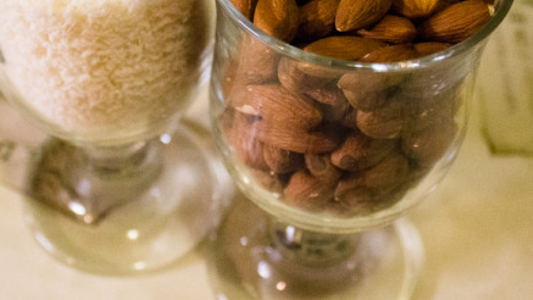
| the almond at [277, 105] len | 2.4 cm |
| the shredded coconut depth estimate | 28.4 cm |
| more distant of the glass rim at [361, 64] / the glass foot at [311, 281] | The glass foot |
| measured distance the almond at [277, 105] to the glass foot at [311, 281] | 9.5 cm |
